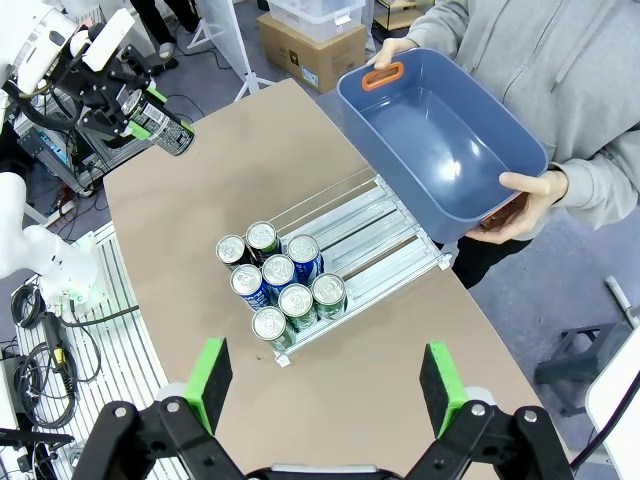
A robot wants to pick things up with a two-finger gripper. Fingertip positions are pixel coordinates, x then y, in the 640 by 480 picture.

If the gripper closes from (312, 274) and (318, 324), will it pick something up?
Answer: Yes

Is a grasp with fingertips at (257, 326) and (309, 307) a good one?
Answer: No

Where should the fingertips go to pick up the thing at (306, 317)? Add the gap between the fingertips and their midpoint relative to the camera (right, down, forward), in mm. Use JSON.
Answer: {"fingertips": [[264, 298], [302, 336]], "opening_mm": 88, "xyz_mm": [-57, 106, 559]}

